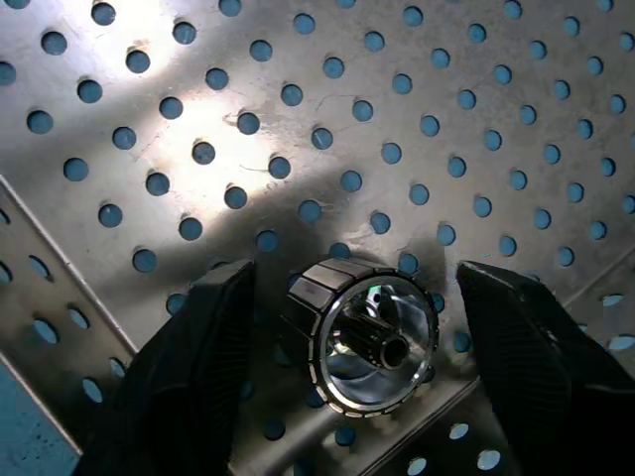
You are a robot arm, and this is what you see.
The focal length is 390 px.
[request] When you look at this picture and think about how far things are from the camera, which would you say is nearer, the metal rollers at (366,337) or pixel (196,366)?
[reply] Pixel (196,366).
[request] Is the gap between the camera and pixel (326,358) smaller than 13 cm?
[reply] Yes.
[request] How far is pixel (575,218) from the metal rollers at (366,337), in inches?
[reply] 3.6 in.
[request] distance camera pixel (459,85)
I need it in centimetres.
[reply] 12.2 cm.
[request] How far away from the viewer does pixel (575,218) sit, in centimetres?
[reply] 13.0 cm.
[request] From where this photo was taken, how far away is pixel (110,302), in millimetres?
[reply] 98 mm.
